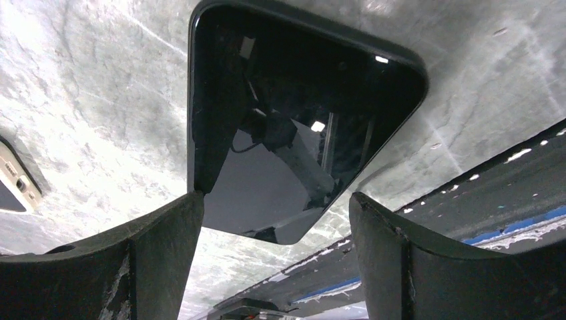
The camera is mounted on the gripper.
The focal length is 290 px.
[INFO] the surface at column 533, row 237 depth: 16.6 cm.
[INFO] range the surface at column 474, row 43 to the surface at column 212, row 251: 22.9 cm.
[INFO] the surface at column 212, row 251 depth value: 24.5 cm.
[INFO] the surface at column 153, row 57 depth from viewpoint: 9.4 cm.
